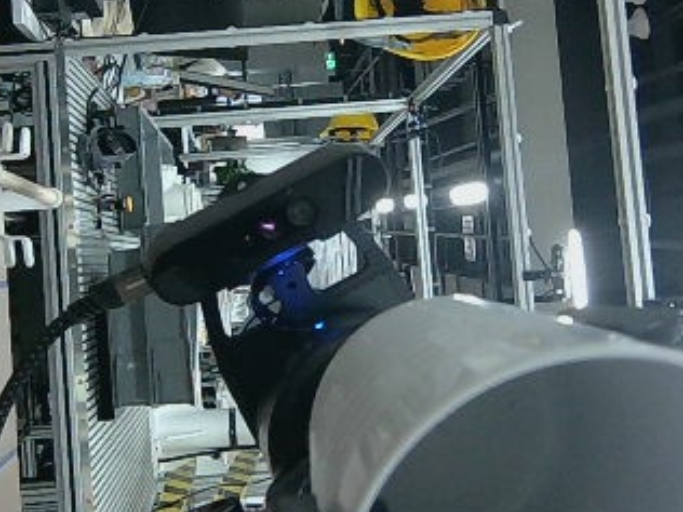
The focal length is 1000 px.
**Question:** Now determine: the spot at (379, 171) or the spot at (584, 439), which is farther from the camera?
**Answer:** the spot at (379, 171)

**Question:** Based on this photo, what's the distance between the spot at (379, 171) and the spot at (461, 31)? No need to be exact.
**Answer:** 1883 millimetres

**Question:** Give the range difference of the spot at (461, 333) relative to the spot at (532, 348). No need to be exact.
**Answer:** 25 millimetres

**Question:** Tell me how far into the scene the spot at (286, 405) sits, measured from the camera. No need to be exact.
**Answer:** 309 millimetres

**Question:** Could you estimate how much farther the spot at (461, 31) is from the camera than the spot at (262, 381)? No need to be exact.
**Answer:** 1822 millimetres

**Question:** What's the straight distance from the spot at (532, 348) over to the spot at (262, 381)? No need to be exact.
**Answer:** 185 millimetres

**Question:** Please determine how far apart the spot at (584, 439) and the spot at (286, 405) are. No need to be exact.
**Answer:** 117 millimetres

